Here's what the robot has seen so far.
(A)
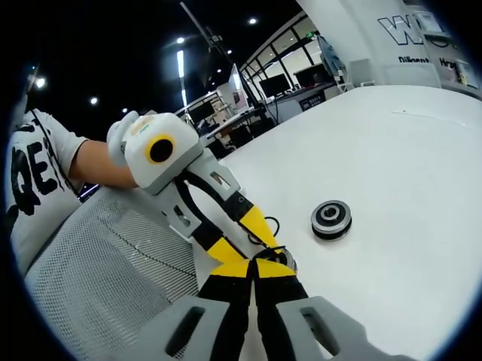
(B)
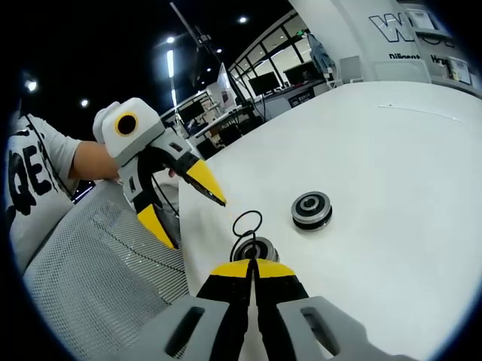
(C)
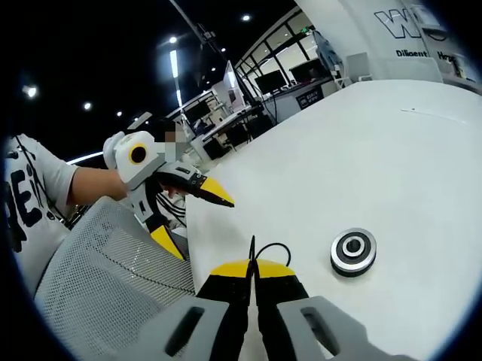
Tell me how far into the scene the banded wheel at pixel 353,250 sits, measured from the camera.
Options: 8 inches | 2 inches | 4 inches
4 inches
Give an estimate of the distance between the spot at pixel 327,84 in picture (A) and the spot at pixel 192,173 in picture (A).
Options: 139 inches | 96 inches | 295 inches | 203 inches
96 inches
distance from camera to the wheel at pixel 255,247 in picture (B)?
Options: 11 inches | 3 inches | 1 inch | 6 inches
6 inches
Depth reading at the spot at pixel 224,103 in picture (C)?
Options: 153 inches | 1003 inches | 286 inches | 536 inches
153 inches
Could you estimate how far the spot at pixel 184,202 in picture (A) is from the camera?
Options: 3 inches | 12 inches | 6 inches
6 inches
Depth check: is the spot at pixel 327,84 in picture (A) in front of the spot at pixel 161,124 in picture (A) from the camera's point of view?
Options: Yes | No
No
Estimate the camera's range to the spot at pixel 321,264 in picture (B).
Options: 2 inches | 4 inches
4 inches
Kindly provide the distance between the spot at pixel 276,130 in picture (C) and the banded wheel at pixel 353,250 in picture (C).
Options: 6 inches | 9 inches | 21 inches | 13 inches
21 inches
